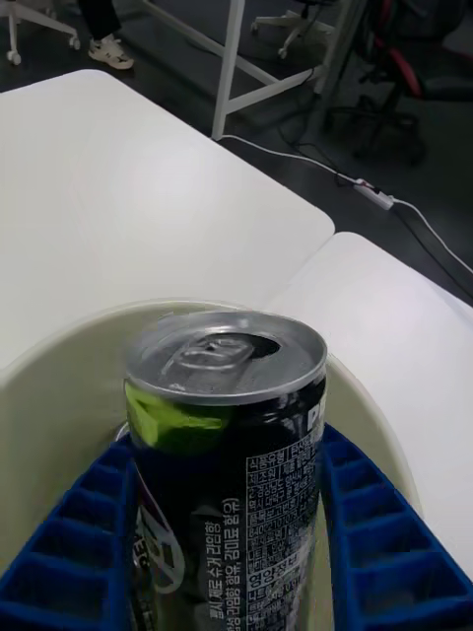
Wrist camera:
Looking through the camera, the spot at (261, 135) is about 87 in away.
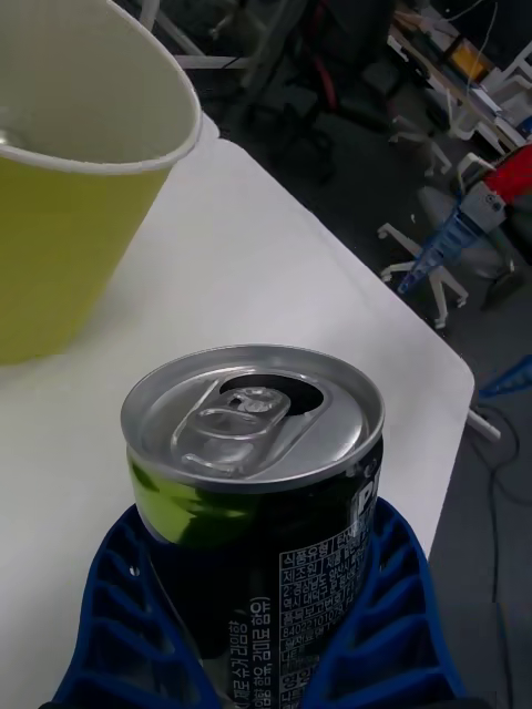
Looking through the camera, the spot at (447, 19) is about 100 in away.
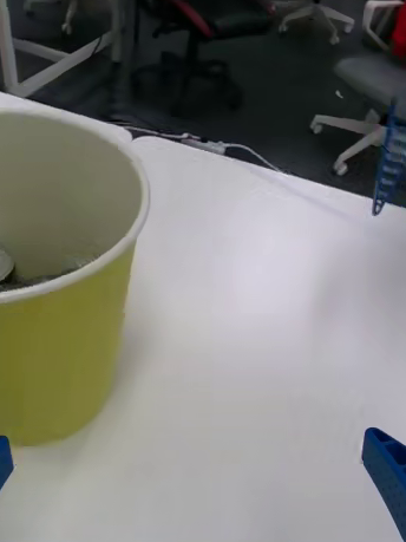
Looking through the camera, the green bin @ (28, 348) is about 11 in away.
